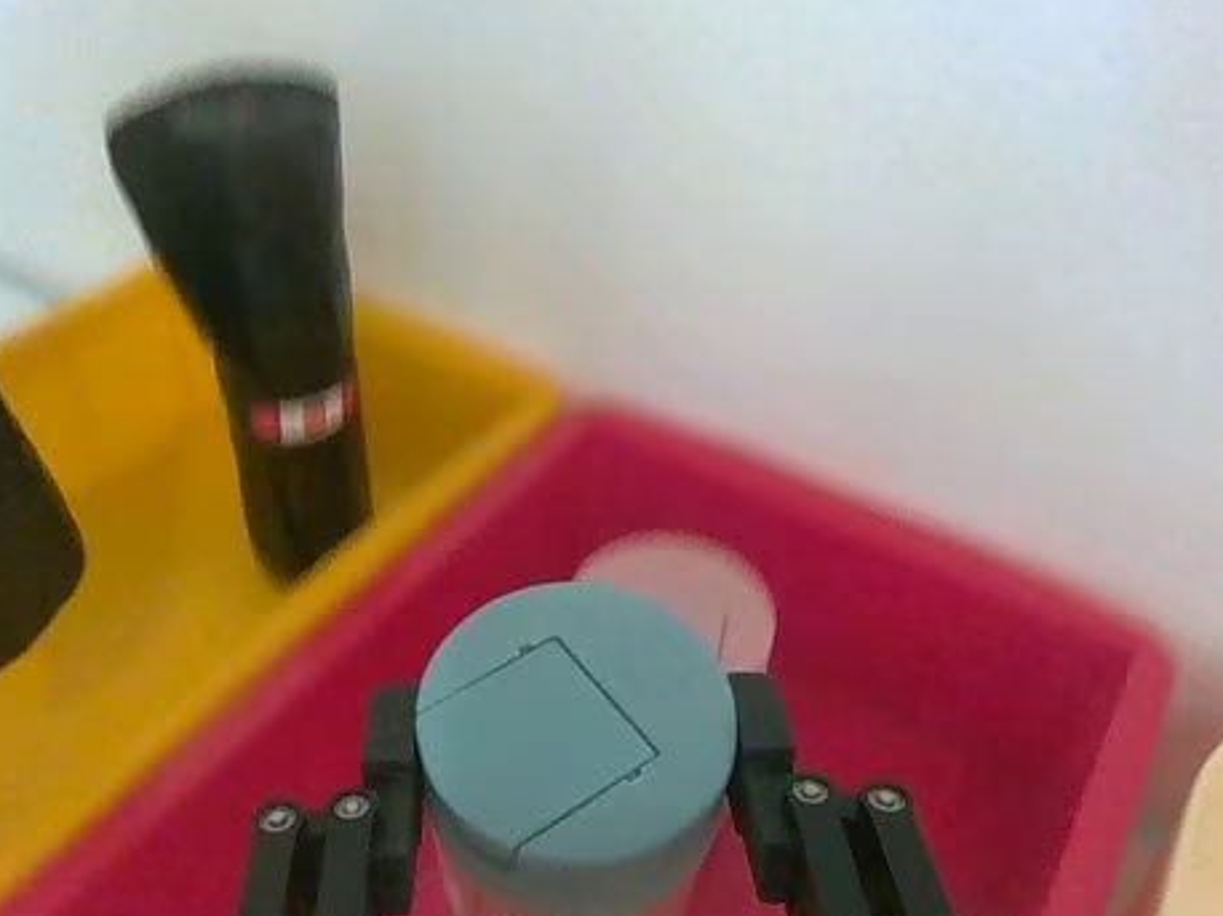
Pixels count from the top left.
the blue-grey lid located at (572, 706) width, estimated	1.8 inches
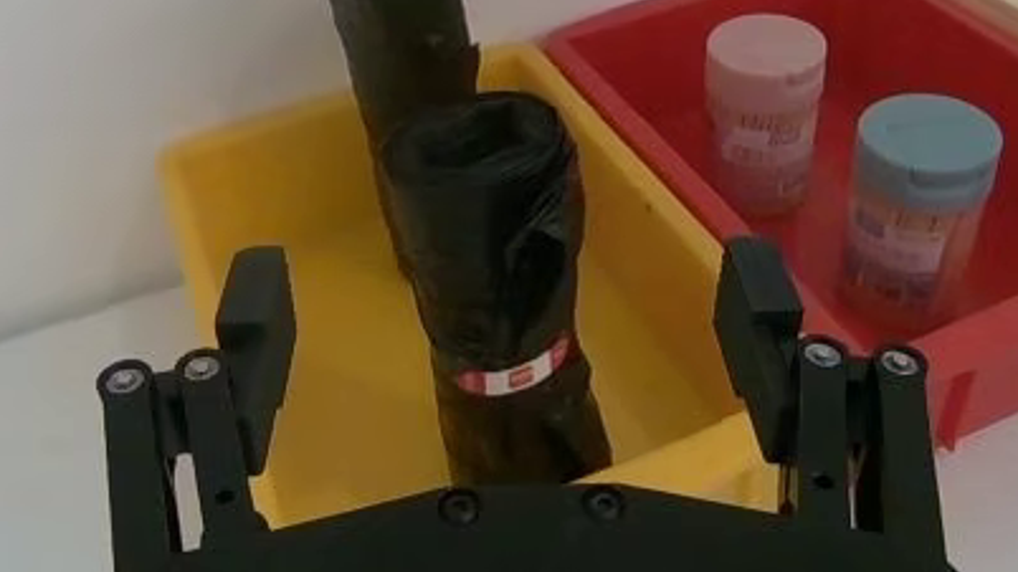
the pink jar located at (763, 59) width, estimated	1.8 inches
